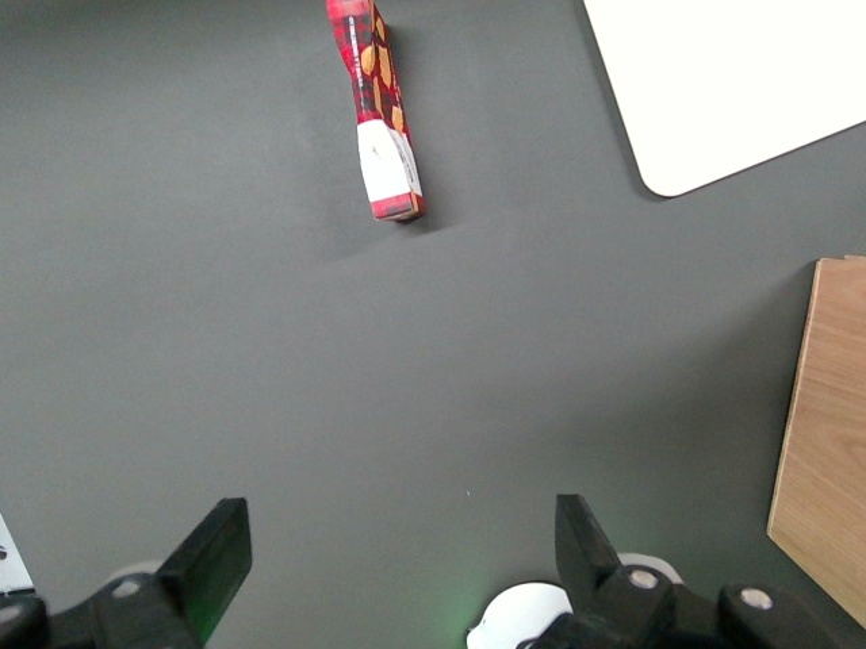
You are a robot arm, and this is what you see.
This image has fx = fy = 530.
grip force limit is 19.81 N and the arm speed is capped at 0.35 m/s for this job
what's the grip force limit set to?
the grip force limit is 19.81 N.

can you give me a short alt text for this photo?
a robot gripper over a grey surface with a red snack package, a white panel and a piece of wood around the edges.

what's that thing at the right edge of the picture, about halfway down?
a light brown wooden board or box

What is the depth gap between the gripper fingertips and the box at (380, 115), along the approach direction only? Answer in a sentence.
The approach depth from the fingertips to the box at (380, 115) is about 0.387 metres.

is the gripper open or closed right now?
it's open

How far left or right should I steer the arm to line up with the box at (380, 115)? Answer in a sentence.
With respect to the gripper tips, the lateral displacement of the box at (380, 115) is 0.040 metres left.

